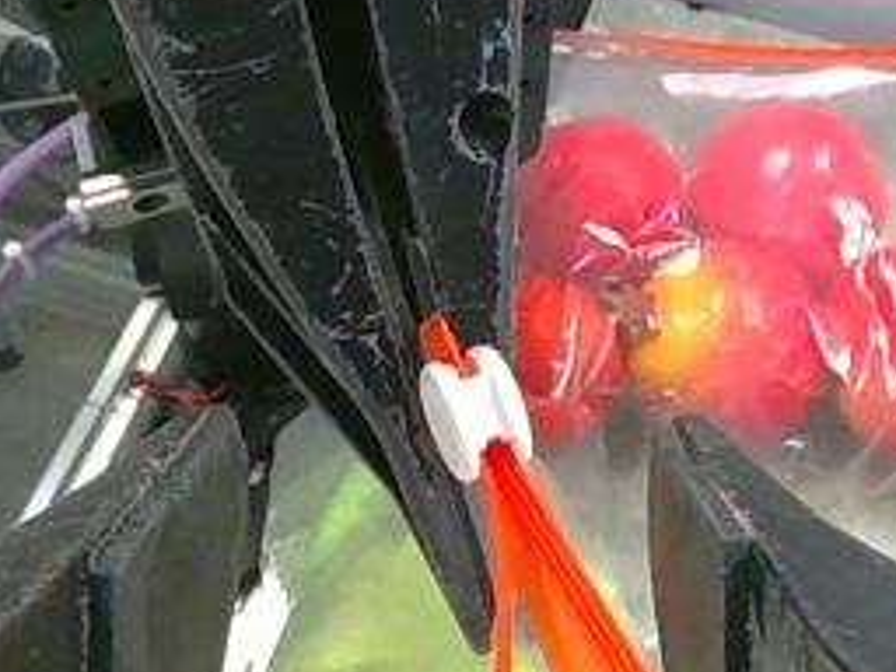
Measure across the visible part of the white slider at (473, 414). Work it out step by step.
Actual size ≈ 1.2 cm
Edge pixels: (433, 430), (518, 398)
Apparent size = √((518 − 433)² + (430 − 398)²) = 91 px
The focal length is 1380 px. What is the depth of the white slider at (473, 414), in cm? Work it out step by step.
Depth = focal length × actual size ÷ apparent size = 1380 × 1.2 ÷ 91 = 18.2 cm
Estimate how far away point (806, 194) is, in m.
0.527
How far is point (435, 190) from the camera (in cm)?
17.9
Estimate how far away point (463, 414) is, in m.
0.177
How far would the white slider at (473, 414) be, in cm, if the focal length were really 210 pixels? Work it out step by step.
Depth = focal length × actual size ÷ apparent size = 210 × 1.2 ÷ 91 = 2.8 cm
